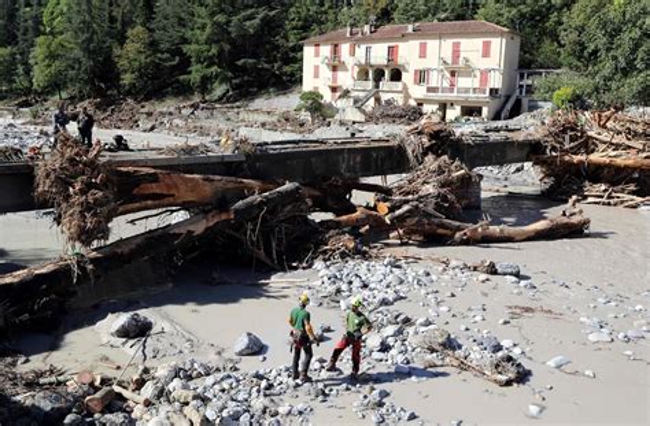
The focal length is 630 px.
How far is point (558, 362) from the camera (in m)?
10.008
